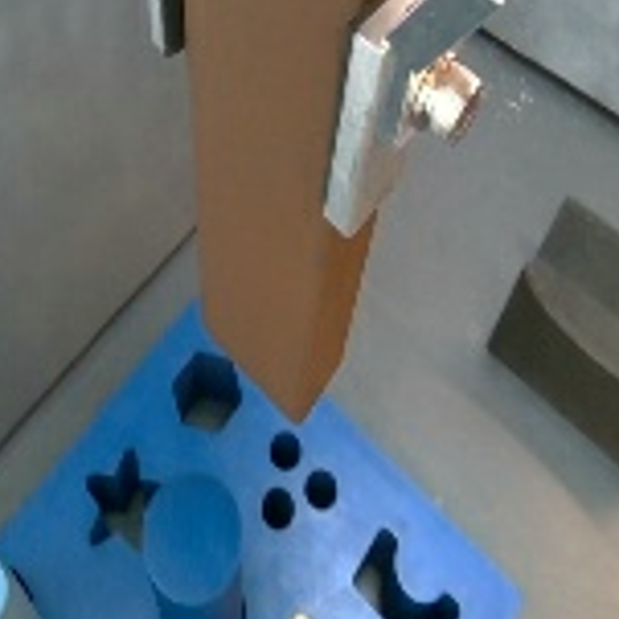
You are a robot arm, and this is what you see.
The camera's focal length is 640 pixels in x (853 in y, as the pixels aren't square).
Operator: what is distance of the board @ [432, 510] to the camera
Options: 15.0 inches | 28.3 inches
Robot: 15.0 inches
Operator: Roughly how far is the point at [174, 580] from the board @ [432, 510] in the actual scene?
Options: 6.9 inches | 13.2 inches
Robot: 6.9 inches
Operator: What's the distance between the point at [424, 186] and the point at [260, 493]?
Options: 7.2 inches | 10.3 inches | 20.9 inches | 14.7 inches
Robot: 10.3 inches
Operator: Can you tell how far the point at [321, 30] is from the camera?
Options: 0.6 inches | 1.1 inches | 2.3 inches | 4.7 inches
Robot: 4.7 inches
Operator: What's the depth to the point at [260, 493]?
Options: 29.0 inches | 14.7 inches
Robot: 14.7 inches
